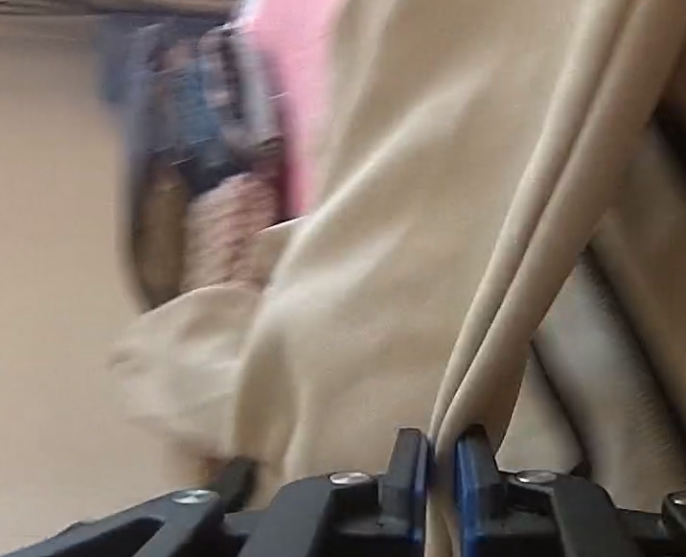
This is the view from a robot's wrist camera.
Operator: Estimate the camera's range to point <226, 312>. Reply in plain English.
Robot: The camera sees point <226, 312> at a depth of 62.5 cm.
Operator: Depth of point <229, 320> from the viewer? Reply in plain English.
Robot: The z-distance from the camera to point <229, 320> is 62.2 cm.
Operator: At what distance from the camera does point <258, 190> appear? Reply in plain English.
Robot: The camera sees point <258, 190> at a depth of 68.9 cm.
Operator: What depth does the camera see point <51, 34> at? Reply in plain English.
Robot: The z-distance from the camera to point <51, 34> is 185.6 cm.
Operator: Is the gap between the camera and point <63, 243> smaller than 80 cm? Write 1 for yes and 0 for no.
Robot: 0
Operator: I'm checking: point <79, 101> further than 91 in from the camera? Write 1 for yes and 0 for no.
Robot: 0
